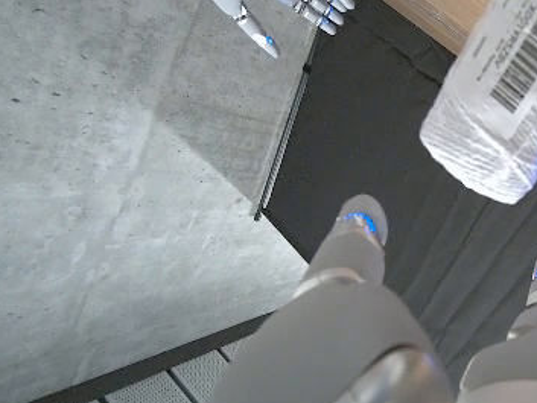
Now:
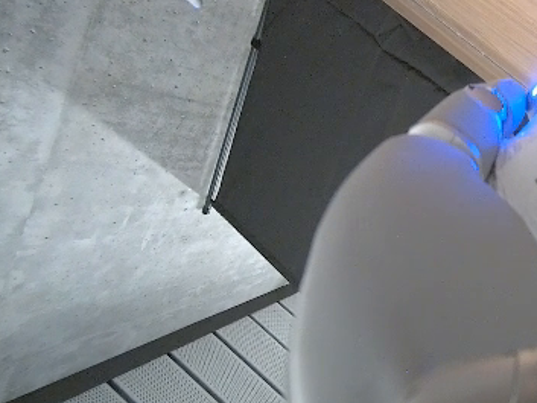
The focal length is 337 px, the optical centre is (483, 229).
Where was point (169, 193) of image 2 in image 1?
[228, 200]
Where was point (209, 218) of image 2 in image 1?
[259, 224]
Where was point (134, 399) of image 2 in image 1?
[189, 388]
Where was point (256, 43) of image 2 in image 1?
[307, 68]
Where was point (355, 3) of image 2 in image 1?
[393, 30]
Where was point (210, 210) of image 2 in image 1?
[261, 217]
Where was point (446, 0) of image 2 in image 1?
[465, 16]
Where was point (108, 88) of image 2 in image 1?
[186, 108]
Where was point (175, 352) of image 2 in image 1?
[223, 348]
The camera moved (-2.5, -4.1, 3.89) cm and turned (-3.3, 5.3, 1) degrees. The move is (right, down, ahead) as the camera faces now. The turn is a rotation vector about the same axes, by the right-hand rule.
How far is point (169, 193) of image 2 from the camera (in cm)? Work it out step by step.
Same point in image 1: (228, 200)
Lens distortion: small
Without the rotation = (228, 200) rotated by (3.3, -5.3, -1) degrees = (172, 182)
Disparity in y = 182 − 193 = -11 px
Pixels from centre = 182 − 229 = -47 px
Depth = (focal length × move down − pixels from centre × move ahead) / disparity = (337 × (-4.1) − (-47) × 3.89) / (-11) = (-1381.7 − (-182.83)) / (-11) = -1198.87 / (-11) = 109.0 cm
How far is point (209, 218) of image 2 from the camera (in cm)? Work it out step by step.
Same point in image 1: (259, 224)
Lens distortion: small
Without the rotation = (259, 224) rotated by (3.3, -5.3, -1) degrees = (210, 208)
Disparity in y = 208 − 218 = -10 px
Pixels from centre = 208 − 229 = -21 px
Depth = (focal length × move down − pixels from centre × move ahead) / disparity = (337 × (-4.1) − (-21) × 3.89) / (-10) = (-1381.7 − (-81.69)) / (-10) = -1300.01 / (-10) = 130.0 cm
